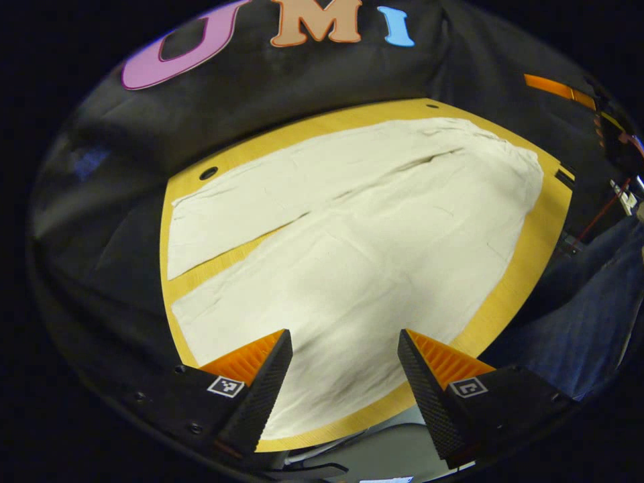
Could you estimate how far the spot at pixel 270,230 is from the camera? Write numbers in words.
=> thirty centimetres
Based on this photo, what's the distance between the spot at pixel 459,361 and the spot at pixel 200,135? Write numbers in words.
=> sixty-seven centimetres
Distance of the spot at pixel 439,315 from the lens? Write numbers in words.
=> nineteen centimetres
the camera and the spot at pixel 208,219 more than 70 centimetres apart?
=> no
How far away does the spot at pixel 200,135 sit from the point where this was shot? Write numbers in words.
=> forty-four centimetres
What's the distance to the spot at pixel 339,101 from the camera position? Write numbers in words.
=> fifty-six centimetres
Depth reading at the spot at pixel 351,303? Write numbers in words.
=> twenty-one centimetres
Between the spot at pixel 351,303 and the spot at pixel 208,219, how far is it? Write numbers in words.
=> twenty-nine centimetres
